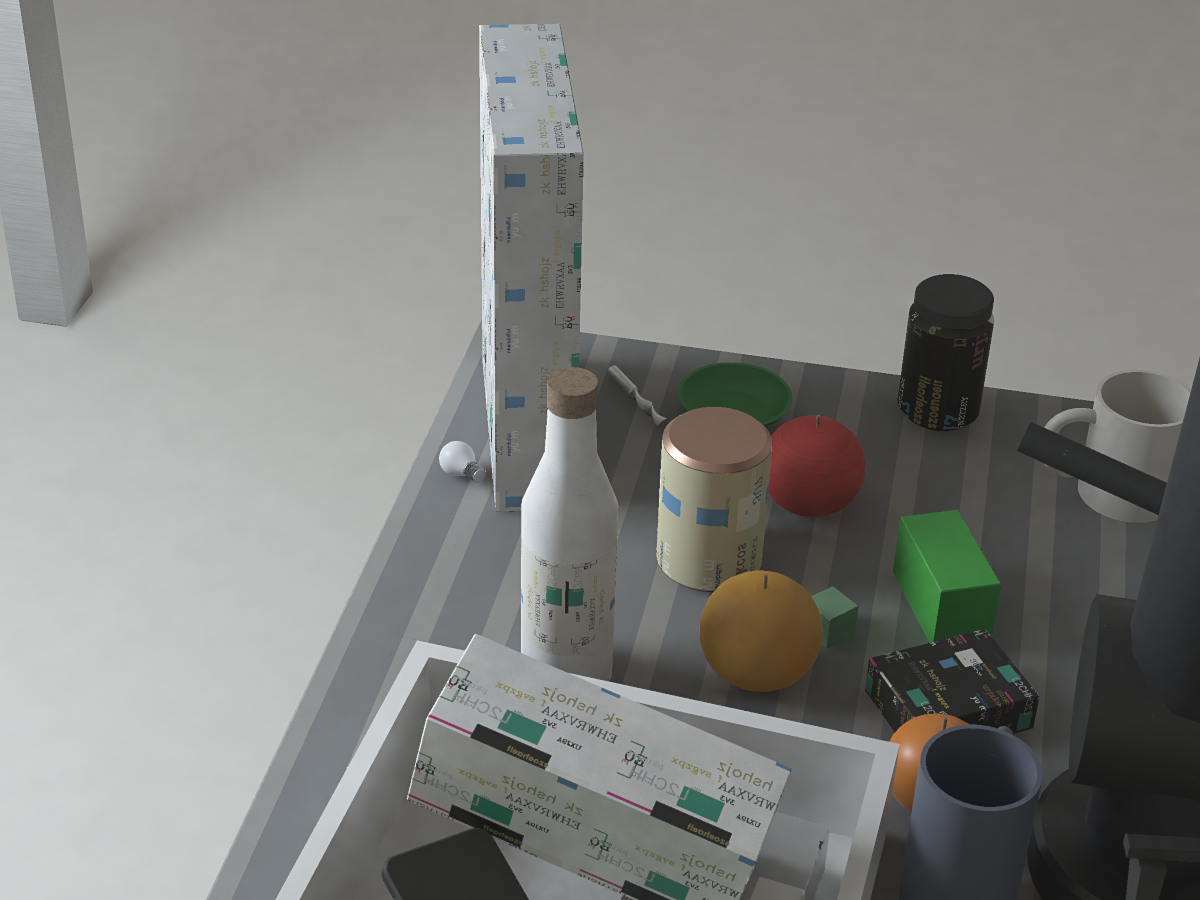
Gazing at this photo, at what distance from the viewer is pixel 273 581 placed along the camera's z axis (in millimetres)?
2442

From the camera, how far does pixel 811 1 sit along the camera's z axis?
3765 millimetres

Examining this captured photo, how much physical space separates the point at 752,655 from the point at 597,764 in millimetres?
228

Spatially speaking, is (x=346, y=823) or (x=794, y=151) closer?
(x=346, y=823)

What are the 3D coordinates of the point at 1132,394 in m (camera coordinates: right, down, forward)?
(0.391, -0.041, 1.556)

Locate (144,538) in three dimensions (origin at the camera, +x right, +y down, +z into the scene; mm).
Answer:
(-537, 104, 2500)

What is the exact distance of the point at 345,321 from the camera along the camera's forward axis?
2888mm

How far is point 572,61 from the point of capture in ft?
11.64

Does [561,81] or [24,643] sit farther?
[24,643]

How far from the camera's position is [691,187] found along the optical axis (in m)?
3.21

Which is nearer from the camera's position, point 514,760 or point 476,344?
point 514,760

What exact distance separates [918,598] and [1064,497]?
0.19m

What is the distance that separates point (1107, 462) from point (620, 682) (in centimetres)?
35.4

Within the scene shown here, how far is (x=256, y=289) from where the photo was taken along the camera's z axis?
2.95 meters

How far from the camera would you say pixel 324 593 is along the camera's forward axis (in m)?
2.43

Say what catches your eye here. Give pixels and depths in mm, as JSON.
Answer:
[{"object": "bottle", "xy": [570, 538], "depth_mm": 1292}]

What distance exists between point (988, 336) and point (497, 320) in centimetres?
38.9

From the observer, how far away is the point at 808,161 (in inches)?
129.41
